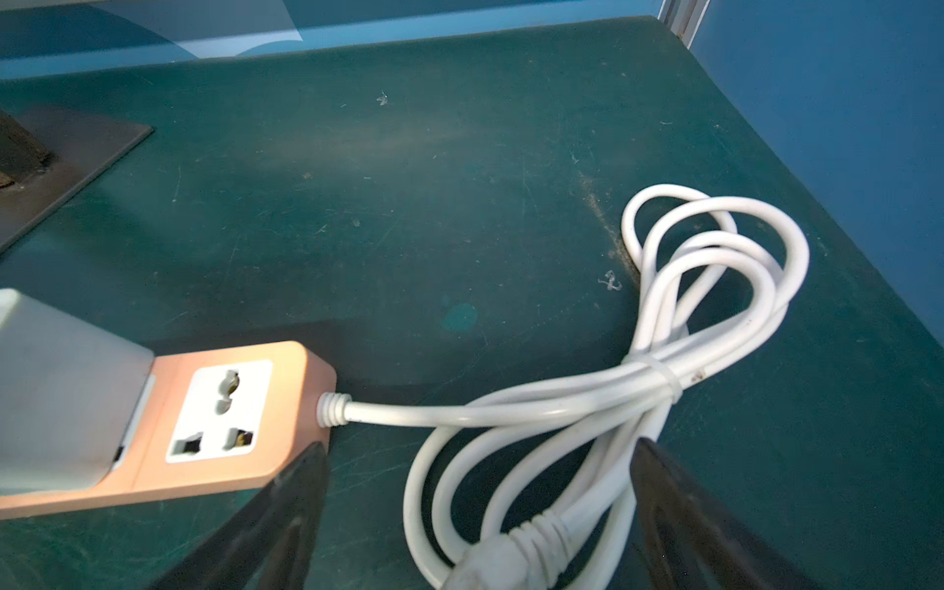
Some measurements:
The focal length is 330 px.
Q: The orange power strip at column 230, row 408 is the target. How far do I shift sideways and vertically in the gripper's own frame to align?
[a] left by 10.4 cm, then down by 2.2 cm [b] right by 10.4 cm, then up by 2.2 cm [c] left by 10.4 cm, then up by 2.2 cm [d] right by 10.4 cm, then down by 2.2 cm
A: [a] left by 10.4 cm, then down by 2.2 cm
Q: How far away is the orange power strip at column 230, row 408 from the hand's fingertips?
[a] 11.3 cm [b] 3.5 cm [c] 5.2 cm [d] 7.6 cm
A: [a] 11.3 cm
